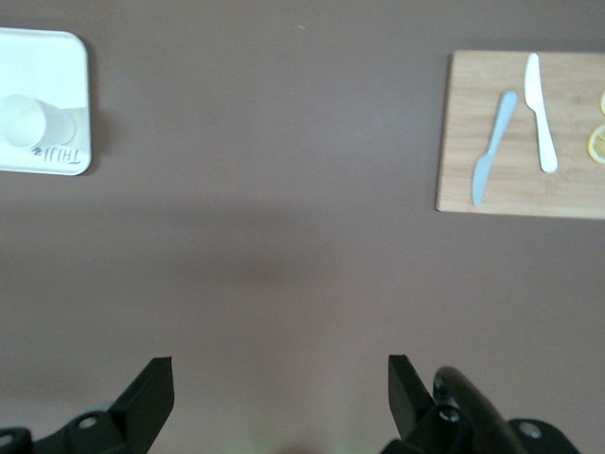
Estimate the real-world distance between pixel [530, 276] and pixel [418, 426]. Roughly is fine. 24 in.
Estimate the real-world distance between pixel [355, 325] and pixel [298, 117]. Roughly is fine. 14 in.
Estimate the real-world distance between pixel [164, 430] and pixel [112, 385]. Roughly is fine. 5 in.
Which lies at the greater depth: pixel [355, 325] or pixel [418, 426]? Pixel [355, 325].
